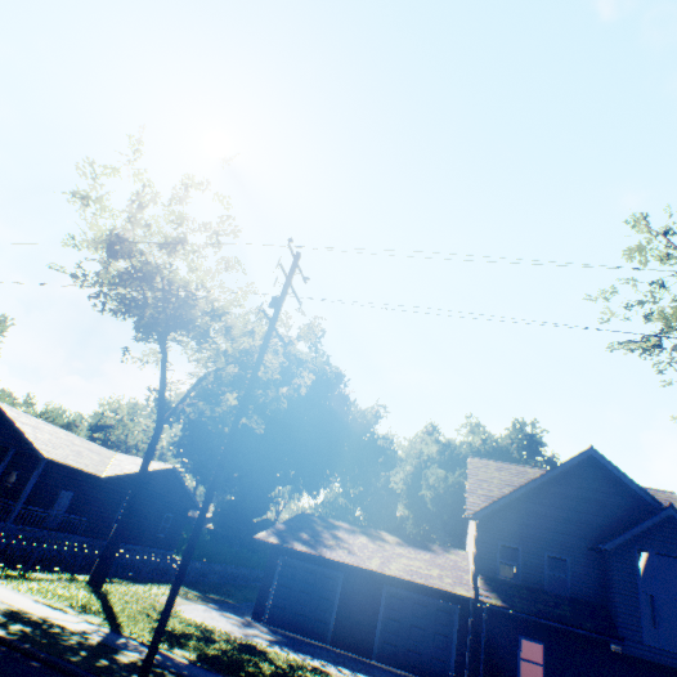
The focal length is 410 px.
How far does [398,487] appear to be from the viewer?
5835 centimetres

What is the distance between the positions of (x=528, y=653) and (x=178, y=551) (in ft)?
108

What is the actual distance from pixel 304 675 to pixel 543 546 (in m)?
12.4

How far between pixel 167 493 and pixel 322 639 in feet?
57.1

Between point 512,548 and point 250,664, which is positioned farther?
point 512,548

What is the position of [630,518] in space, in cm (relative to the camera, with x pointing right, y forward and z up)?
(1343, 1909, -833)

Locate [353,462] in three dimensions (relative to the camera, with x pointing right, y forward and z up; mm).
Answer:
(1849, 52560, -15991)

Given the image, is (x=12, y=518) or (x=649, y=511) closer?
(x=649, y=511)

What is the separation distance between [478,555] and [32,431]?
24748mm

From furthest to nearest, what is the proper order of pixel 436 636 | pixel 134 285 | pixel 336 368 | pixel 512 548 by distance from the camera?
pixel 336 368 > pixel 512 548 > pixel 134 285 > pixel 436 636

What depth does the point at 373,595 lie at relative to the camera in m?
19.6

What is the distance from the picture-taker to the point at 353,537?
2342 centimetres

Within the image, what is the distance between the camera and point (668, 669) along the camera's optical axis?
640 inches

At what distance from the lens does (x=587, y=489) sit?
20.0 m

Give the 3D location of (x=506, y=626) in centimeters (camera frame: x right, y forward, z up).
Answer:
(732, 1799, -1260)

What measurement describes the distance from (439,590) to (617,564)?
7479mm

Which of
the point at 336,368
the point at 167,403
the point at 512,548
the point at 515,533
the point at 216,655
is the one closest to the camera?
the point at 216,655

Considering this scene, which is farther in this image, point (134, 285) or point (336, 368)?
point (336, 368)

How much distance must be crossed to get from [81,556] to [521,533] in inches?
805

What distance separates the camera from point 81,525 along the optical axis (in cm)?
2430

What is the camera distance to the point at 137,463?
96.9 ft

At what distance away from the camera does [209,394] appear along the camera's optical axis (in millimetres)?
21276

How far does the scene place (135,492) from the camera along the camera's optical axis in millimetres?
19239
